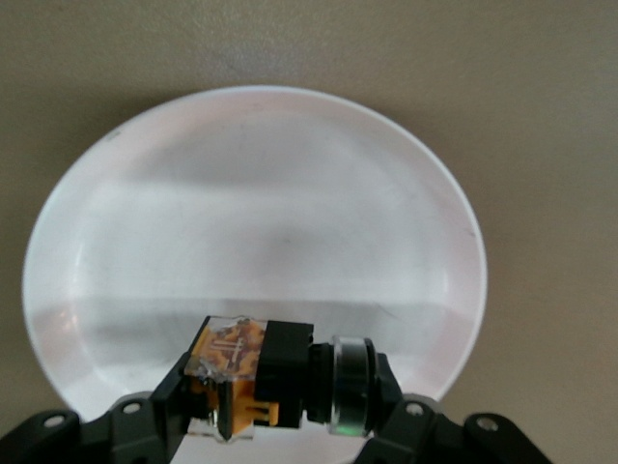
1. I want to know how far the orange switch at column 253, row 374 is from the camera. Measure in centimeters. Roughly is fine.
12 centimeters
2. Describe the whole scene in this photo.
A white, round plate or shallow dish sits on a plain brownish surface. At the bottom, two black gripper fingers hold a small device with a clear and orange section, a black middle and a silvery ring. Nothing else is in view on the surface around the dish.
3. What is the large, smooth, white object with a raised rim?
A plate or shallow dish
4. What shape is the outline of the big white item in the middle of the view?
Round, slightly oval
